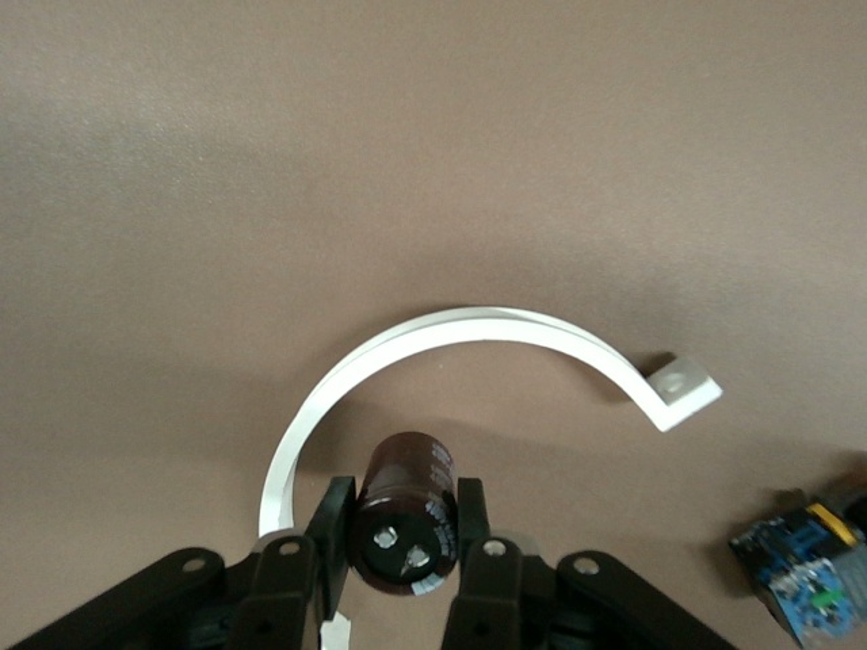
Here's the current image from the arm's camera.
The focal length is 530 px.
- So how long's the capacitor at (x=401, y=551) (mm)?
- Maybe 50 mm.
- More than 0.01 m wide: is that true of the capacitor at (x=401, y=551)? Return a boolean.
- True
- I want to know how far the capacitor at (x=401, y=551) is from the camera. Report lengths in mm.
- Roughly 139 mm.
